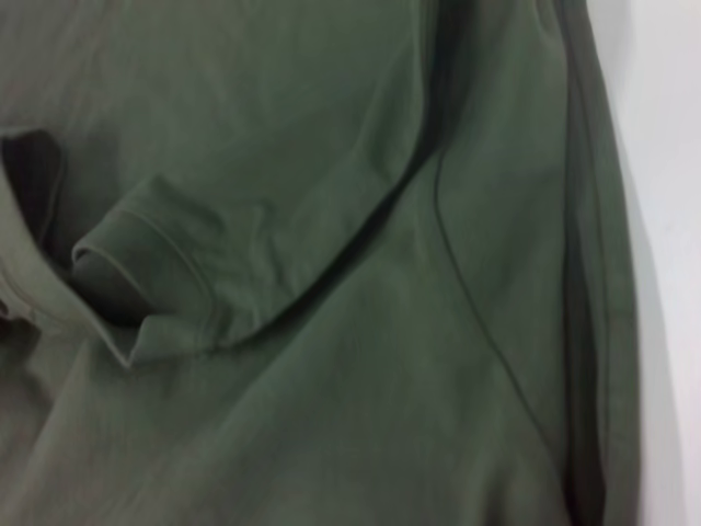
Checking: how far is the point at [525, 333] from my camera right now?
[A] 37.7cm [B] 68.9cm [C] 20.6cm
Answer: C
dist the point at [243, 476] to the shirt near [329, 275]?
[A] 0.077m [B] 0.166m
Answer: A
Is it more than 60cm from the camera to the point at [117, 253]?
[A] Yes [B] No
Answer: B
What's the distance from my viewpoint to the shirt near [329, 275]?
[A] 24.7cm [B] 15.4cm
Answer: A
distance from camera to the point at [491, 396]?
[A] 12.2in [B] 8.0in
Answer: B
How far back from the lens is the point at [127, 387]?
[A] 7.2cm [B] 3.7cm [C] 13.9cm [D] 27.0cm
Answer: D
